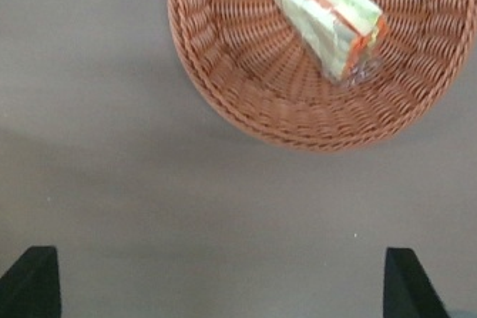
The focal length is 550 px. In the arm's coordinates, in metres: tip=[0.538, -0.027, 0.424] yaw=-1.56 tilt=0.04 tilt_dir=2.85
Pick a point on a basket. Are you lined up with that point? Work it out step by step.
Basket: pixel (237, 62)
Spot straight below the gripper: (258, 47)
Error right in the image ≈ -0.021 m
Error up in the image ≈ -0.016 m
Image right, in the arm's axes = (cos(yaw), sin(yaw)) = (cos(-1.56), sin(-1.56)) = (0.011, -1.000)
Image up, in the arm's axes = (-sin(yaw), cos(yaw)) = (1.000, 0.011)
Move = error right * image right + error up * image up = -0.021 * (0.011, -1.000) + (-0.016) * (1.000, 0.011) = (-0.016, 0.021) m
New position = tip + move = (0.538, -0.027) + (-0.016, 0.021) = (0.522, -0.006) m
Distance to move = sqrt((-0.016)^2 + 0.021^2) = 0.026 m
Lined up (within 0.02 m)? 0.026 >= 0.02, so no
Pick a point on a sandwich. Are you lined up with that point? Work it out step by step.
Sandwich: pixel (321, 7)
Spot straight below the gripper: (258, 47)
Error right in the image ≈ 0.056 m
Error up in the image ≈ 0.046 m
Image right, in the arm's axes = (cos(yaw), sin(yaw)) = (cos(-1.56), sin(-1.56)) = (0.011, -1.000)
Image up, in the arm's axes = (-sin(yaw), cos(yaw)) = (1.000, 0.011)
Move = error right * image right + error up * image up = 0.056 * (0.011, -1.000) + 0.046 * (1.000, 0.011) = (0.047, -0.055) m
New position = tip + move = (0.538, -0.027) + (0.047, -0.055) = (0.585, -0.082) m
Distance to move = sqrt(0.047^2 + (-0.055)^2) = 0.072 m
Lined up (within 0.02 m)? 0.072 >= 0.02, so no
